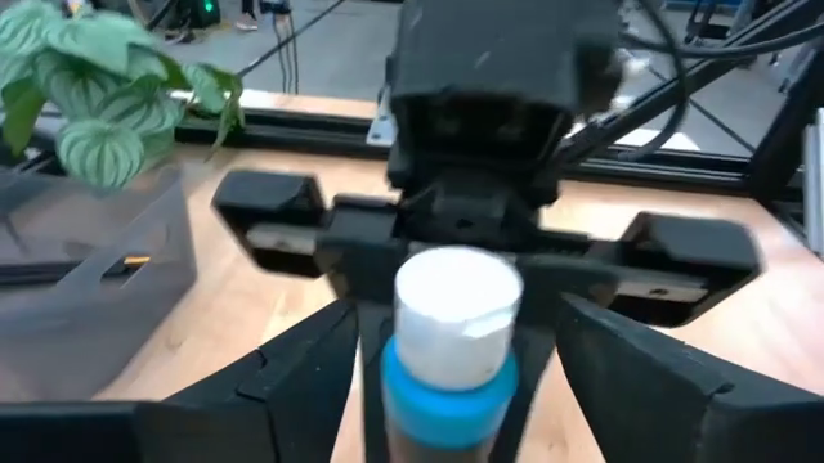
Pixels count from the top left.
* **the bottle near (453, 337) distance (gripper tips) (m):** 0.028
